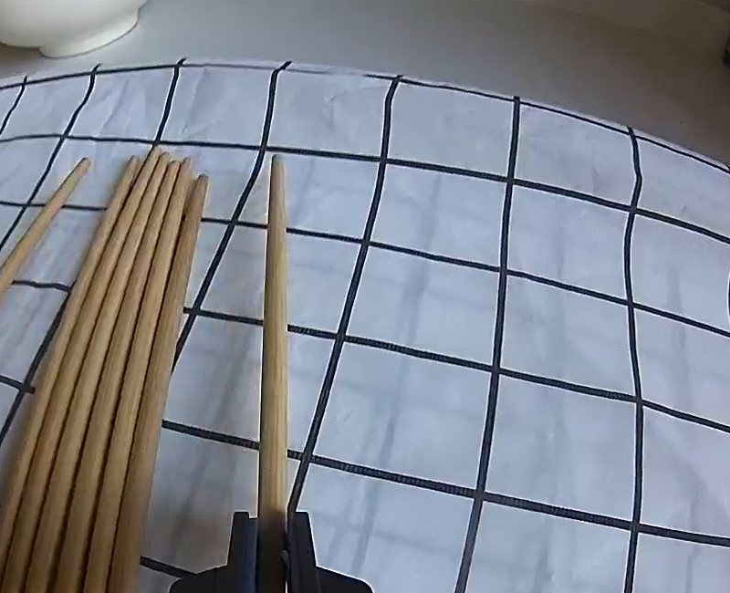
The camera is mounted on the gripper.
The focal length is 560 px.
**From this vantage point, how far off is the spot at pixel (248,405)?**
approx. 15.2 cm

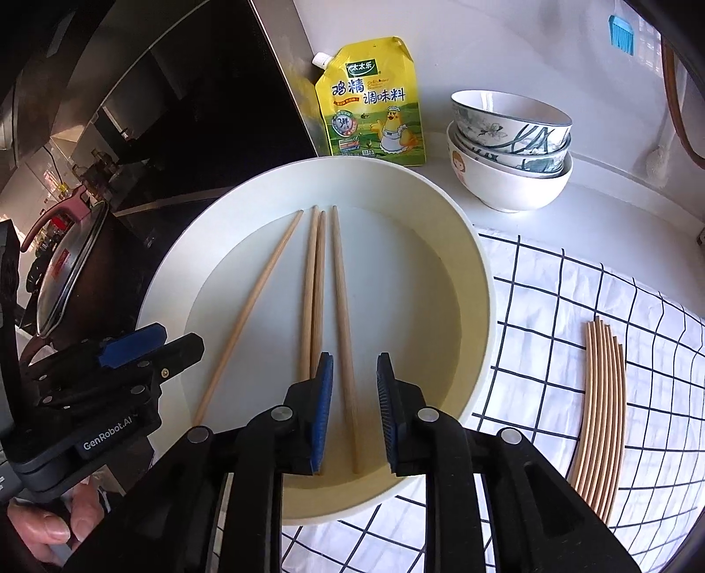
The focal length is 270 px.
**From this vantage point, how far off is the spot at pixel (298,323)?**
approx. 21.7 cm

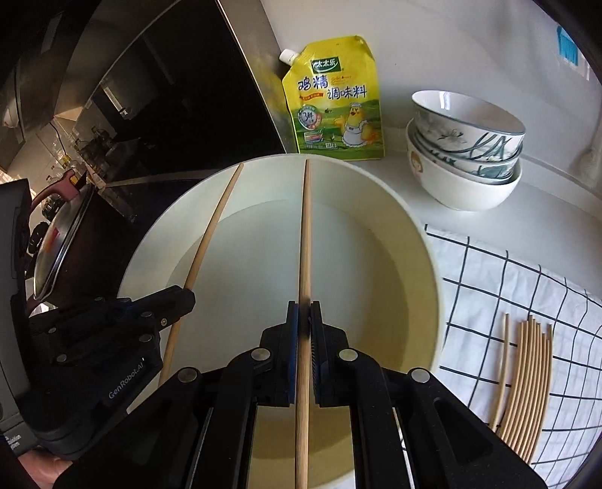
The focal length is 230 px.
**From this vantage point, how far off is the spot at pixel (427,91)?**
approx. 17.0 cm

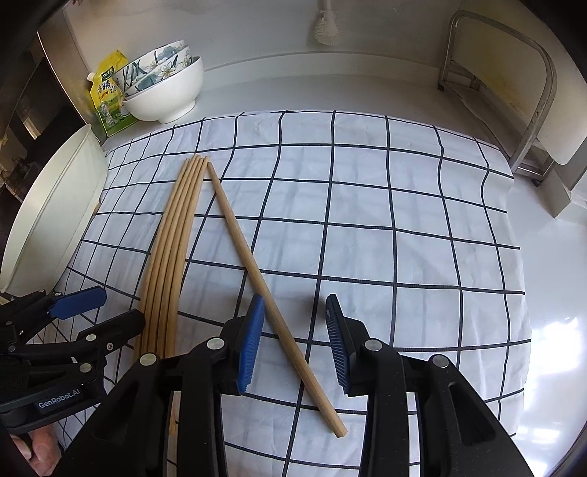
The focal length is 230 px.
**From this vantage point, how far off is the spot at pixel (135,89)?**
approx. 18.1 cm

